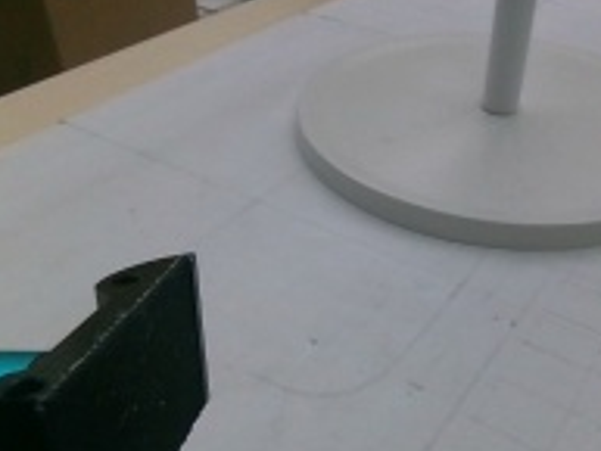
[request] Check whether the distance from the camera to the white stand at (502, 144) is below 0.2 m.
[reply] No
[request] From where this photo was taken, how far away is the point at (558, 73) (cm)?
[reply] Roughly 37.9 cm
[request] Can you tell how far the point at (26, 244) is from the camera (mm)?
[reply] Roughly 286 mm
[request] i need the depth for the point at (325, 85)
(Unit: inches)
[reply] Roughly 14.4 in
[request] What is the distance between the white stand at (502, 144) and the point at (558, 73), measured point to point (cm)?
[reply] Roughly 9.8 cm
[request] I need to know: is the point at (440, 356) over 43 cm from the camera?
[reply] No
